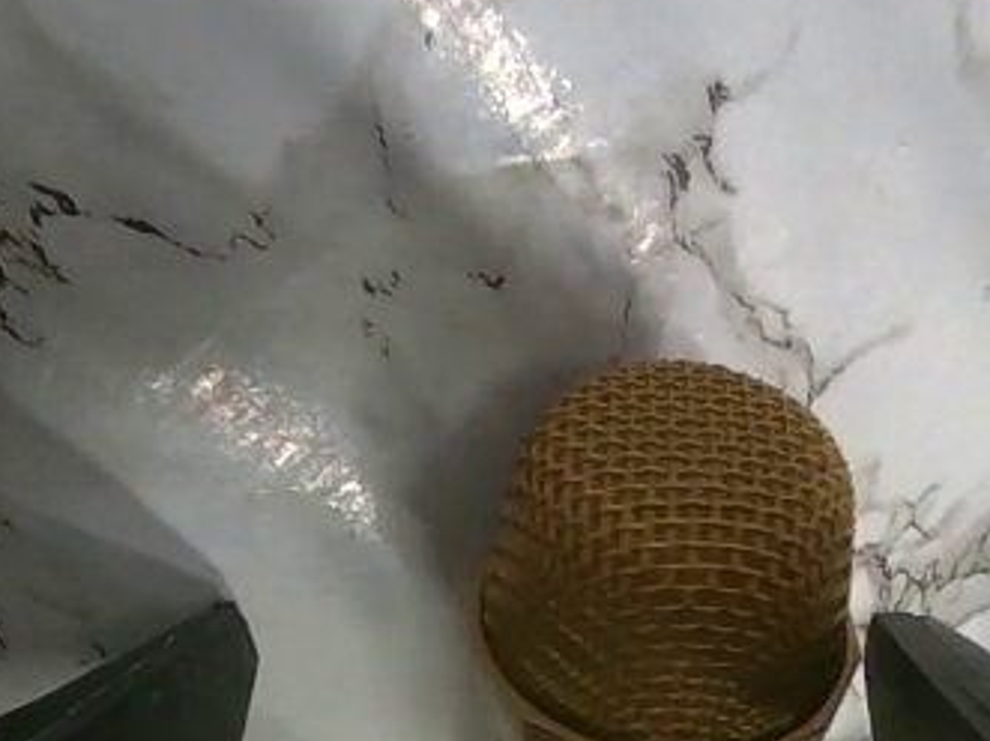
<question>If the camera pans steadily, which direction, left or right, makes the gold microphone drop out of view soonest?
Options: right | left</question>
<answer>left</answer>
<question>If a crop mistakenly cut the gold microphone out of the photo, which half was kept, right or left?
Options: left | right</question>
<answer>left</answer>
